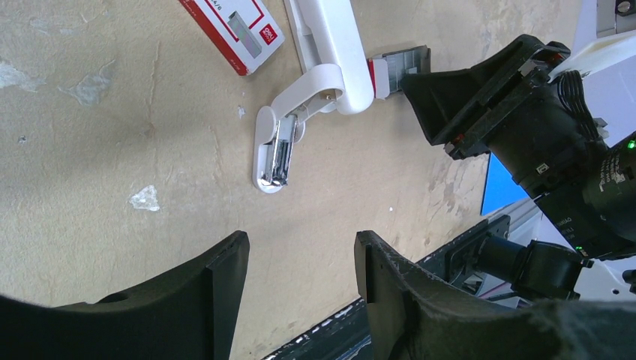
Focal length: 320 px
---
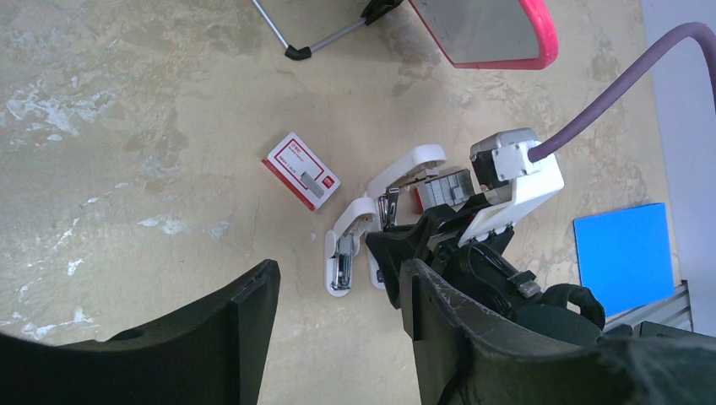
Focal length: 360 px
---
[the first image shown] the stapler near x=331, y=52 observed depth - 21.5 centimetres
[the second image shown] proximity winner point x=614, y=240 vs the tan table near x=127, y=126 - the tan table near x=127, y=126
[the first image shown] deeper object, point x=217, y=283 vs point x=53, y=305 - point x=53, y=305
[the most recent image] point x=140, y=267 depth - 29.2 centimetres
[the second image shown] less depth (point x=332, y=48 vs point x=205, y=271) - point x=205, y=271
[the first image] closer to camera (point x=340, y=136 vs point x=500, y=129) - point x=500, y=129
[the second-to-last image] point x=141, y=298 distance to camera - 7.1 centimetres
